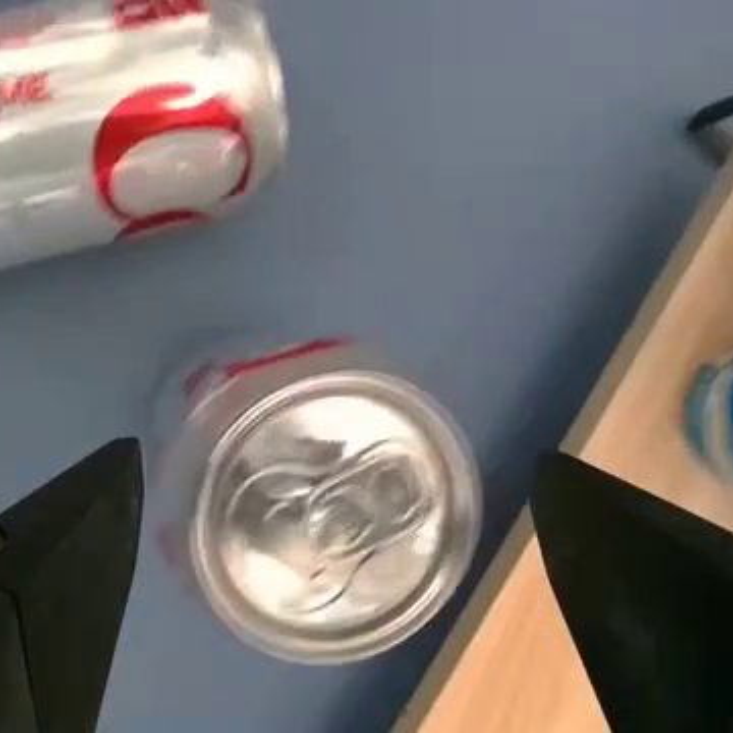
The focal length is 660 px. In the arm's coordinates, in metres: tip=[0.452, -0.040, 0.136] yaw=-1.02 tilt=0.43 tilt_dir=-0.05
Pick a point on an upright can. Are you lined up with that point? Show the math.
Upright can: pixel (326, 508)
Spot straight below the gripper: (301, 460)
Error right in the image ≈ 0.005 m
Error up in the image ≈ -0.010 m
Image right, in the arm's axes = (cos(yaw), sin(yaw)) = (cos(-1.02), sin(-1.02)) = (0.523, -0.852)
Image up, in the arm's axes = (-sin(yaw), cos(yaw)) = (0.852, 0.523)
Move = error right × image right + error up × image up = 0.005 × (0.523, -0.852) + (-0.010) × (0.852, 0.523) = (-0.006, -0.009) m
New position = tip + move = (0.452, -0.040) + (-0.006, -0.009) = (0.446, -0.049) m
Distance to move = √((-0.006)² + (-0.009)²) = 0.011 m
Lined up (within 0.02 m)? 0.011 < 0.02, so yes
